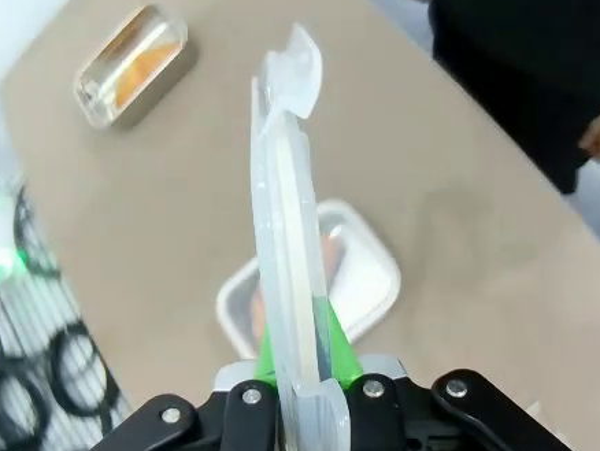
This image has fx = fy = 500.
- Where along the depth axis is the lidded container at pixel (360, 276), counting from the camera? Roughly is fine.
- 0.57 metres
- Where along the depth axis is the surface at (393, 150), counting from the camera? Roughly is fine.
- 0.59 metres
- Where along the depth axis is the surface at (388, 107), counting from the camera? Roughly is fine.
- 0.61 metres
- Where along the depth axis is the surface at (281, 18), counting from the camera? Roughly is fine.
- 0.69 metres
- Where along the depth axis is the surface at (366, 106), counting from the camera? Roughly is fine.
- 0.62 metres
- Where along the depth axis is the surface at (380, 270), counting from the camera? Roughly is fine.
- 0.57 metres
